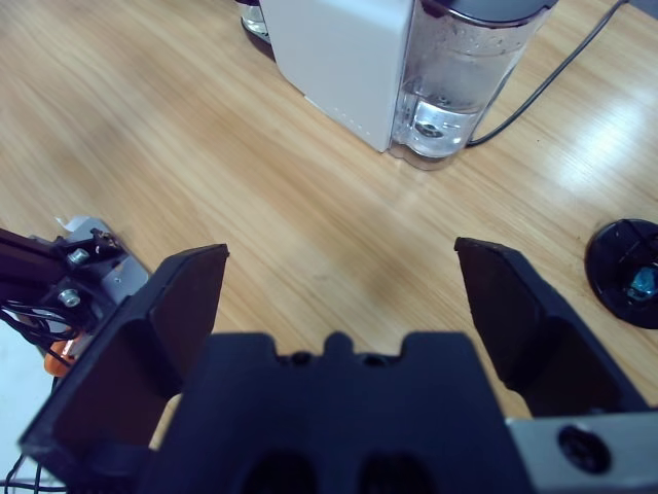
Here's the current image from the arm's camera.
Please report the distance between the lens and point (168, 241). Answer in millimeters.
334 millimeters
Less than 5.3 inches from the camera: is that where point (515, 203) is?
no
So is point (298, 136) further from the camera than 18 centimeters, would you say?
yes
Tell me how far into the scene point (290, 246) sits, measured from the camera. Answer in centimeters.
32.7 centimeters
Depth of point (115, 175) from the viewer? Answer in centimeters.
36.0 centimeters
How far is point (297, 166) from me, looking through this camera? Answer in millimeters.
353 millimeters
